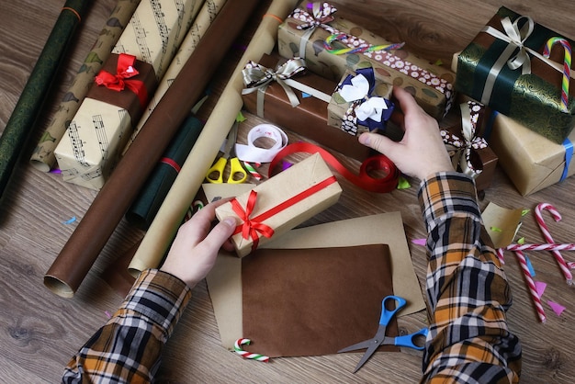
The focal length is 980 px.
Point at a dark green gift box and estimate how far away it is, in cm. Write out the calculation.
Position in the image: (516, 84)
Opposite edges: (476, 36), (571, 129)
Size in pixels = √((571 − 476)² + (129 − 36)²) = 133 px
Real size ≈ 19.7 cm
Distance = focal length × real size ÷ size in pixels = 980 × 19.7 ÷ 133 = 145.2 cm
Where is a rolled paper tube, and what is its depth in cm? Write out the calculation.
Position in the image: (163, 175)
Opposite edges: (135, 225), (197, 118)
Size in pixels = √((197 − 135)² + (225 − 118)²) = 124 px
Real size ≈ 19.1 cm
Distance = focal length × real size ÷ size in pixels = 980 × 19.1 ÷ 124 = 151.0 cm
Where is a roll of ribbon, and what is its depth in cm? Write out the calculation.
Position in the image: (347, 174)
Opposite edges: (278, 152), (399, 179)
Size in pixels = √((399 − 278)² + (179 − 152)²) = 124 px
Real size ≈ 19.1 cm
Distance = focal length × real size ÷ size in pixels = 980 × 19.1 ÷ 124 = 151.0 cm
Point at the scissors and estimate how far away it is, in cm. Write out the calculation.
Position in the image: (382, 333)
Opposite edges: (338, 353), (426, 328)
Size in pixels = √((426 − 338)² + (353 − 328)²) = 91 px
Real size ≈ 13.1 cm
Distance = focal length × real size ÷ size in pixels = 980 × 13.1 ÷ 91 = 141.1 cm
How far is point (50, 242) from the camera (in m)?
1.492
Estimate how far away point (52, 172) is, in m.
1.547
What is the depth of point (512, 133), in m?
1.467
